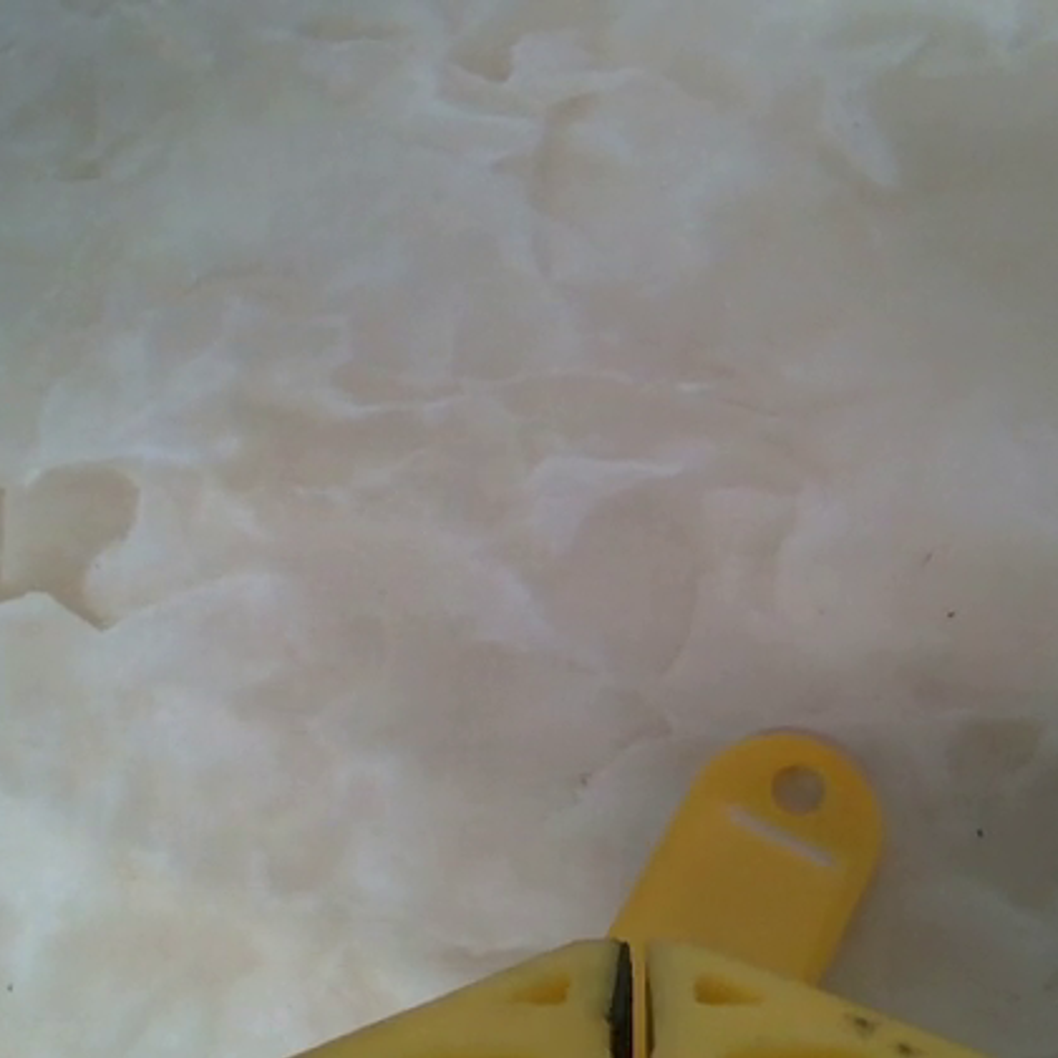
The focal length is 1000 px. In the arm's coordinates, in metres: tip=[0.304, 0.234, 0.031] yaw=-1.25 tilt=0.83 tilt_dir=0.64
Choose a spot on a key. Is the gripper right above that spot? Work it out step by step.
Key: pixel (767, 852)
Where the gripper would land: (697, 983)
Gap right in the image ~ 0.009 m
Gap up in the image ~ 0.014 m
Image right, in the arm's axes = (cos(yaw), sin(yaw)) = (cos(-1.25), sin(-1.25)) = (0.315, -0.949)
Image up, in the arm's axes = (-sin(yaw), cos(yaw)) = (0.949, 0.315)
Move = gap right * image right + gap up * image up = 0.009 * (0.315, -0.949) + 0.014 * (0.949, 0.315) = (0.016, -0.004) m
Target = tip + move = (0.304, 0.234) + (0.016, -0.004) = (0.320, 0.230) m
Length of the move = sqrt(0.016**2 + (-0.004)**2) = 0.016 m
Lined up (within 0.02 m)? 0.016 < 0.02, so yes
